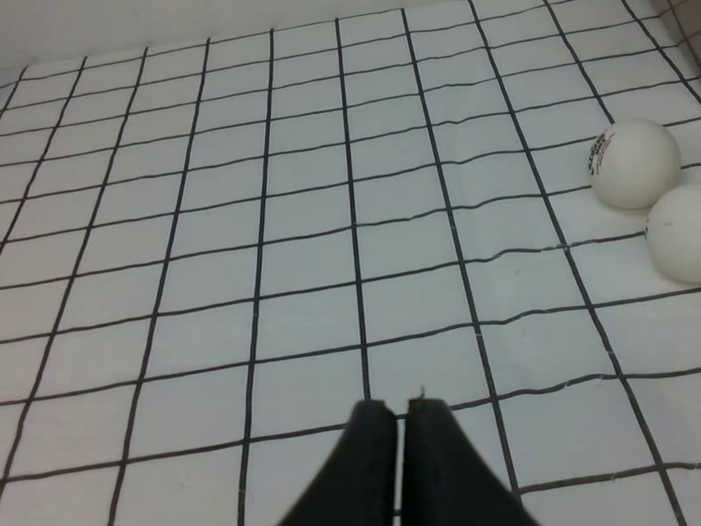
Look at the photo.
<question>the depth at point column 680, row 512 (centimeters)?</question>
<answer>Roughly 25.0 cm.</answer>
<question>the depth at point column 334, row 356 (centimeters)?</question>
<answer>Roughly 32.8 cm.</answer>
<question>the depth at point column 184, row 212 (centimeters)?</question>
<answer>Roughly 42.1 cm.</answer>
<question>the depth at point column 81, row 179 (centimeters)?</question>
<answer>Roughly 46.2 cm.</answer>
